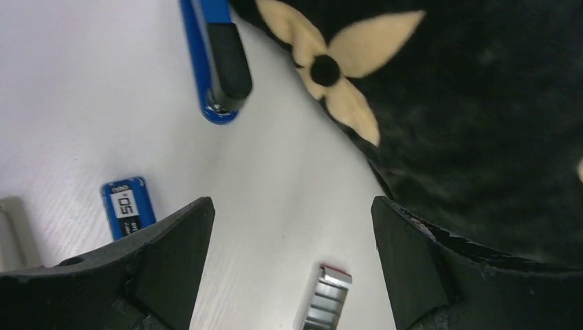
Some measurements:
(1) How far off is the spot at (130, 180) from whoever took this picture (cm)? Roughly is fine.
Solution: Around 21 centimetres.
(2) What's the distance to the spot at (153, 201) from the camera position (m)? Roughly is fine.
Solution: Around 0.25 metres.
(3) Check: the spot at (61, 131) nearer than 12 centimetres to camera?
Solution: No.
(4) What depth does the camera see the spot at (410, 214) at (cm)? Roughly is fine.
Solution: Around 11 centimetres.
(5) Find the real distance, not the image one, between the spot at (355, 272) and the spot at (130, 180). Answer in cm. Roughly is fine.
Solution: Around 25 centimetres.
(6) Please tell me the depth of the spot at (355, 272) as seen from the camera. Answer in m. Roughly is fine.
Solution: Around 0.34 metres.
